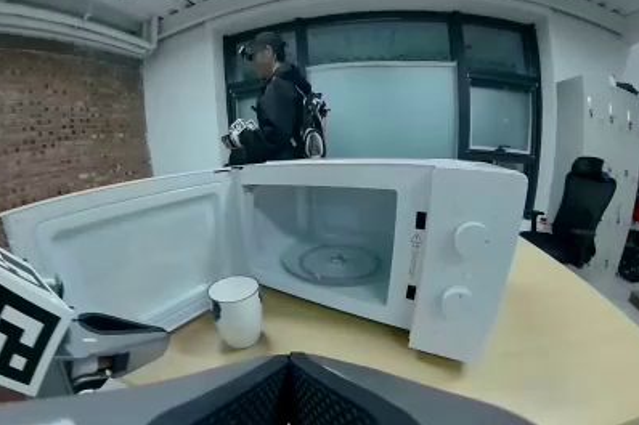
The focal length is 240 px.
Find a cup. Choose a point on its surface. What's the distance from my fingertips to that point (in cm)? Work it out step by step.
Where the fingertips would meet: pixel (278, 356), depth ~ 10.7 cm
Cup: pixel (236, 311), depth ~ 31.5 cm
Forward = object depth - fingertip depth = 31.5 - 10.7 = 20.8 cm
Right of the fingertips ~ -6.9 cm
Down from the fingertips ~ 4.0 cm
Distance = sqrt(forward**2 + right**2 + down**2) = sqrt(20.8**2 + (-6.9)**2 + 4.0**2) = 22.3 cm
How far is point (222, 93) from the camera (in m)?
2.538
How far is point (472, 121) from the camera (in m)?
1.918
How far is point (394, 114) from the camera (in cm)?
217.3
